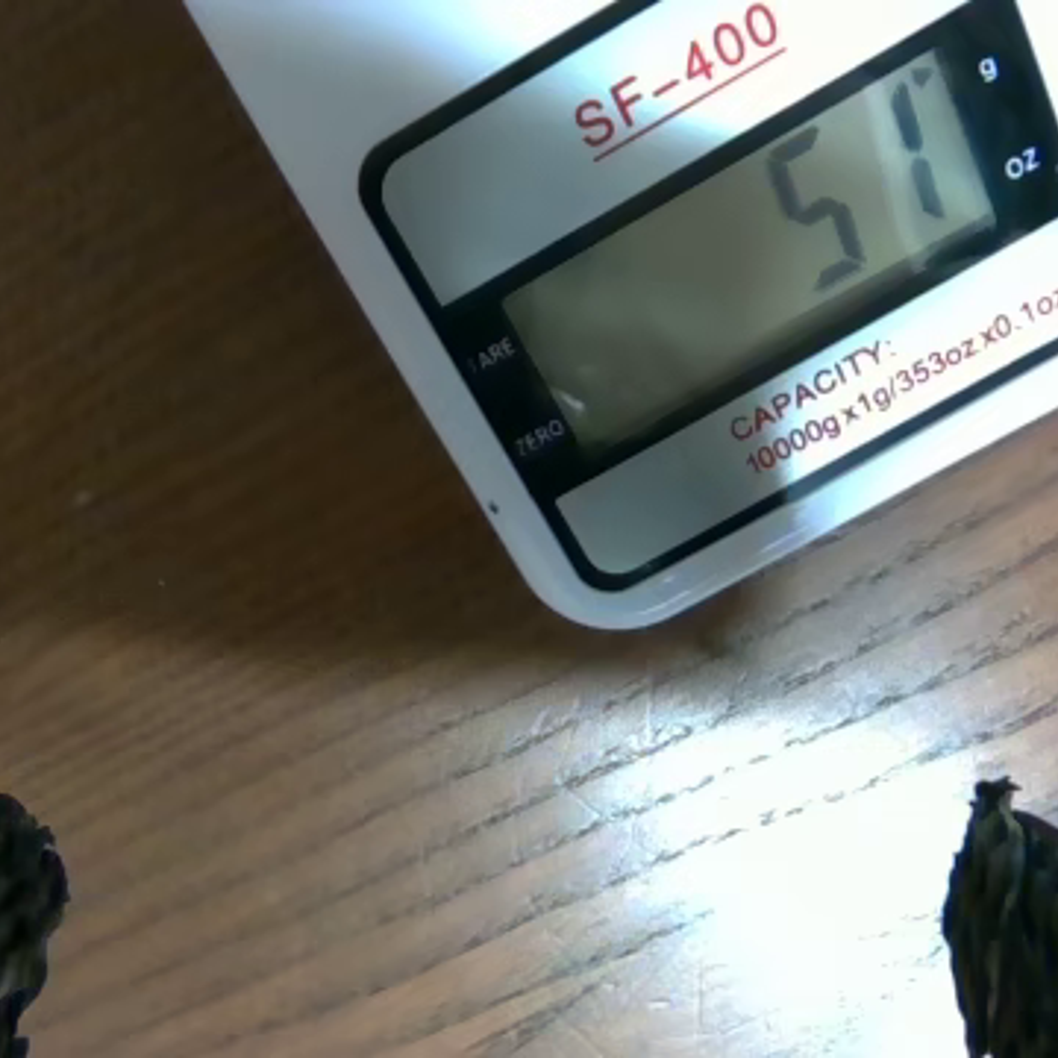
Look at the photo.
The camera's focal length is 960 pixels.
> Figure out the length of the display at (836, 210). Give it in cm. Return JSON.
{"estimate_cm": 5.1}
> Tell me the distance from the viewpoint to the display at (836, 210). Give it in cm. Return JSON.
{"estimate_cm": 10.2}
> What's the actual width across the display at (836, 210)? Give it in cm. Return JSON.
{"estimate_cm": 2.0}
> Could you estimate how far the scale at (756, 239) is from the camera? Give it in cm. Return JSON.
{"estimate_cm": 10.2}
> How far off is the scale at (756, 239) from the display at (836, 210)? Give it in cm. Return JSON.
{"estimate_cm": 0.9}
